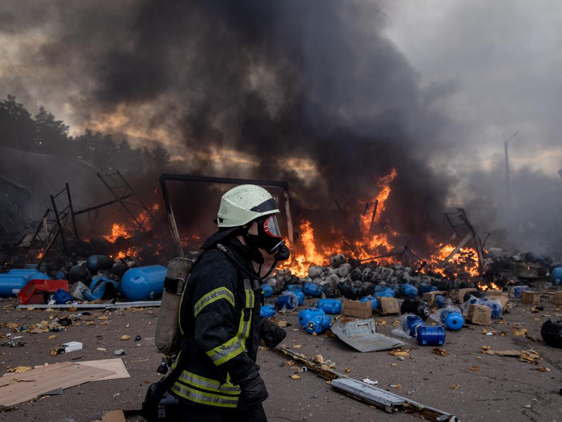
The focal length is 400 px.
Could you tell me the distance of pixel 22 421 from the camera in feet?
12.1

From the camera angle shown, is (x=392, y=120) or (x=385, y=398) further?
(x=392, y=120)

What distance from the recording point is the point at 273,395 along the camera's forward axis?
14.7ft

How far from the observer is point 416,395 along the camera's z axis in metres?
4.51

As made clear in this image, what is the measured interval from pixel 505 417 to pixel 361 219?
13.7 metres

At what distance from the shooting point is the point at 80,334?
698cm

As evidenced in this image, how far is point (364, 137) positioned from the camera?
19.5 meters

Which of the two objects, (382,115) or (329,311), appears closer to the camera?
(329,311)

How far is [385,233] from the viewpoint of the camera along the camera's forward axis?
16.9 meters

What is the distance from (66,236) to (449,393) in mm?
16423

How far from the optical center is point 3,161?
68.2ft

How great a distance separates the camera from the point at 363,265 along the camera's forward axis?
13.7 metres

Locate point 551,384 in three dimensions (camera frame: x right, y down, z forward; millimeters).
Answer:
(3224, 2068, 4762)

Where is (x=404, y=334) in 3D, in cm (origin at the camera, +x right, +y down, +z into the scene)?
(211, 211, 681)

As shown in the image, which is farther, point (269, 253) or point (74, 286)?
point (74, 286)

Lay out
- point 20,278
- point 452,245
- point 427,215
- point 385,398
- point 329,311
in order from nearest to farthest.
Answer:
point 385,398 < point 329,311 < point 20,278 < point 452,245 < point 427,215

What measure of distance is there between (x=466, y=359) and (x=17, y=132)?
118ft

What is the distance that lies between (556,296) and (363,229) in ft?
27.4

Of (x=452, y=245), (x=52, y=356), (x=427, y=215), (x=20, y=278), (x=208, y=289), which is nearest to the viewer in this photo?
(x=208, y=289)

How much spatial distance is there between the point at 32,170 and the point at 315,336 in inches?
837

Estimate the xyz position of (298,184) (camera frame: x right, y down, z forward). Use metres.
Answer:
(0.85, -1.24, 19.08)

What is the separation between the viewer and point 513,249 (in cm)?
1908

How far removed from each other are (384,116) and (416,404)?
1766 cm
